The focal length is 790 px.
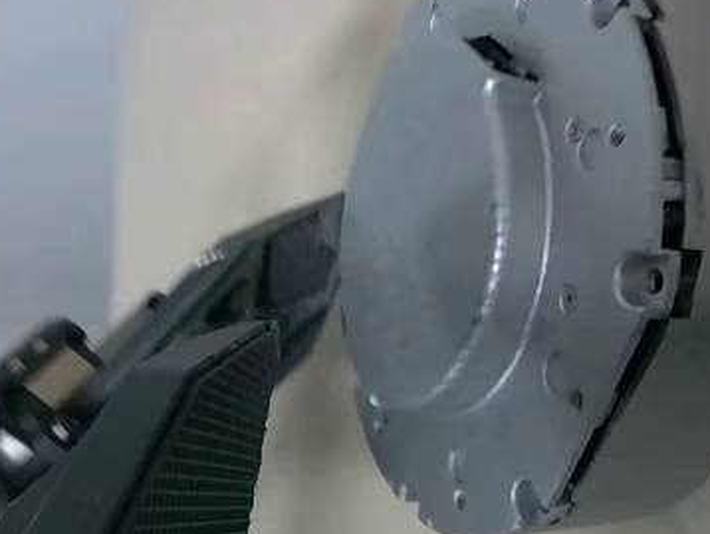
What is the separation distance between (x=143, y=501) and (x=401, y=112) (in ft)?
0.251

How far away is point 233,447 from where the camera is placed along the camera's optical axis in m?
0.086

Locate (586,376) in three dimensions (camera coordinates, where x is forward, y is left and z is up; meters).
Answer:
(0.083, -0.025, -0.012)

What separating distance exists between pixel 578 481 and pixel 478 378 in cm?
2.0

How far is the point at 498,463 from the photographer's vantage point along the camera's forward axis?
0.318ft

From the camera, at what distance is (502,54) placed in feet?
0.331

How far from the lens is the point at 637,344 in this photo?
0.257ft

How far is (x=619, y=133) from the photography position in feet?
0.263

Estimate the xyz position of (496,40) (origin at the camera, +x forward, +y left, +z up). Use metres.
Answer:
(0.103, -0.019, 0.030)

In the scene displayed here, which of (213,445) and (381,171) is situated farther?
(381,171)

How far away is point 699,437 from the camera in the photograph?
0.090 meters

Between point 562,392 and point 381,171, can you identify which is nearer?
point 562,392

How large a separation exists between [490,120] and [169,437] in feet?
0.174

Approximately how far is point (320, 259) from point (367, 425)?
0.107 feet

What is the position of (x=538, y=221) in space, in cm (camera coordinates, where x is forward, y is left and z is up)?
(9.2, -2.2, 0.5)

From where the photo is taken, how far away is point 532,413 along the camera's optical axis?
92 mm

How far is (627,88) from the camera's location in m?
0.079

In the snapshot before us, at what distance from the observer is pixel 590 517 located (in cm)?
9.3

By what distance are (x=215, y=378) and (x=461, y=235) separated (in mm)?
39

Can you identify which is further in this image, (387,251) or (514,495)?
(387,251)

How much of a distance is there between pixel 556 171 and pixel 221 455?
0.160 feet
